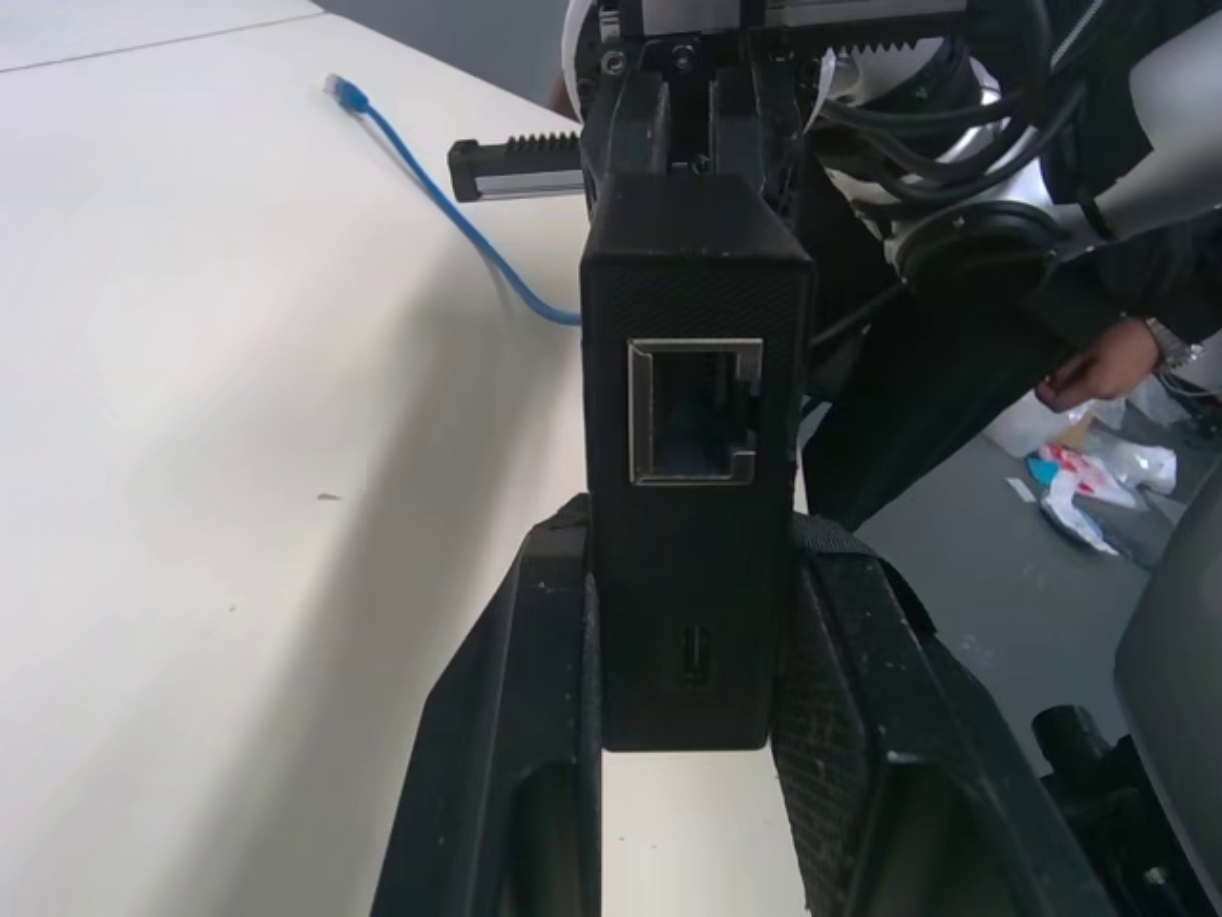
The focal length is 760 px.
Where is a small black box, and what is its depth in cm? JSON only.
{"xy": [688, 476], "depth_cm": 7.5}
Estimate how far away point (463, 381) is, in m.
0.281
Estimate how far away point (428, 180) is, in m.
0.392
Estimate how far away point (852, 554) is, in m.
0.078
